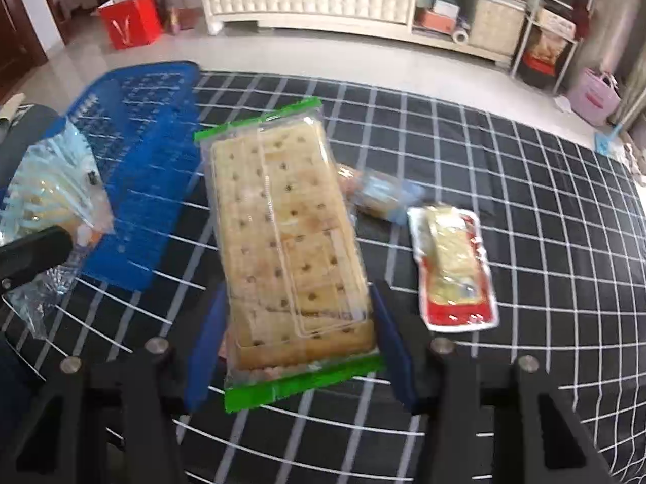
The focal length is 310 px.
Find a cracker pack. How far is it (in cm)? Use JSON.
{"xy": [285, 247], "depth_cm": 11.5}
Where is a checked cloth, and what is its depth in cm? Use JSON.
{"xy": [526, 216], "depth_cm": 32.5}
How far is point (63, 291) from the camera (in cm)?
11.2
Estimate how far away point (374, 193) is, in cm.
33.2
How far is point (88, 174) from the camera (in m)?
0.114
